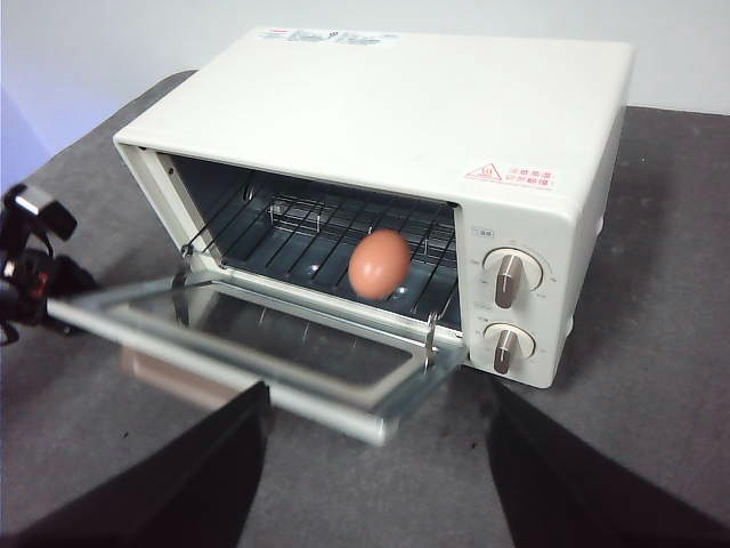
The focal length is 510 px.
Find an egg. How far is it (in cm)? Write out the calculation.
Position in the image: (381, 256)
Opposite edges: (354, 288), (404, 238)
Apparent size = sqrt((404 - 354)^2 + (288 - 238)^2) = 71 px
Real size: about 5.8 cm
Depth = focal length * real size / apparent size = 510 * 5.8 / 71 = 41.7 cm
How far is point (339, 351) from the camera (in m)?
0.485
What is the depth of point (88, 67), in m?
0.970
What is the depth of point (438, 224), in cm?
55.6
